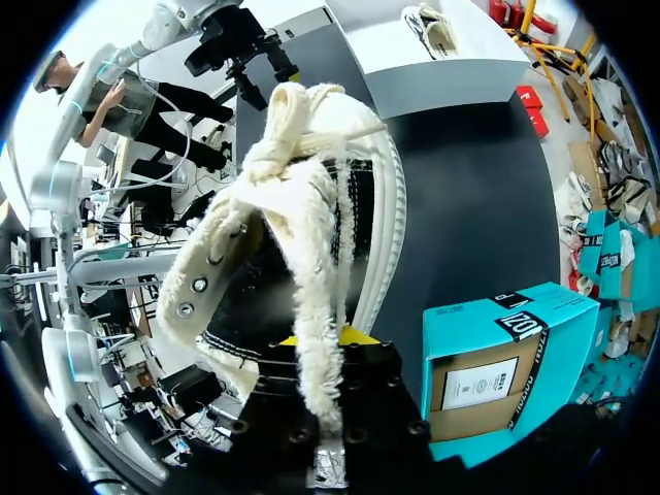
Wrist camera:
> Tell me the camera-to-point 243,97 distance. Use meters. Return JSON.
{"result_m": 0.276}
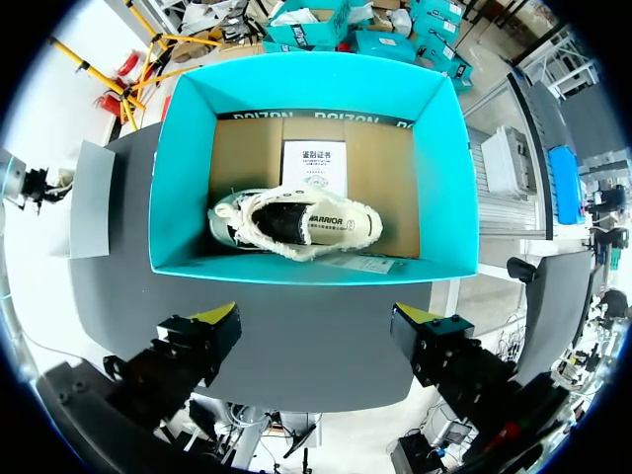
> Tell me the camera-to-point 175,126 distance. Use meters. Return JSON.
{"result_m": 0.213}
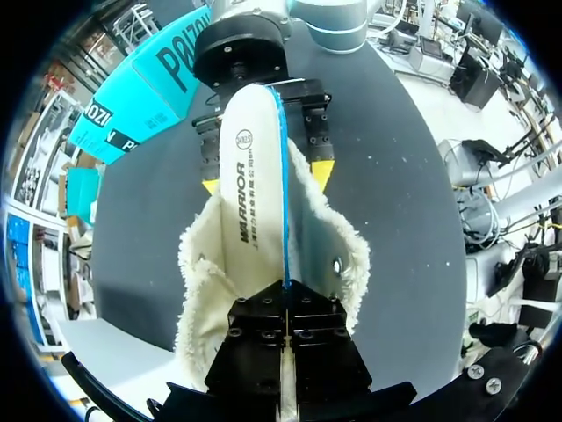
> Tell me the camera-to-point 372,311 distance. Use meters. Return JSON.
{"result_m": 0.147}
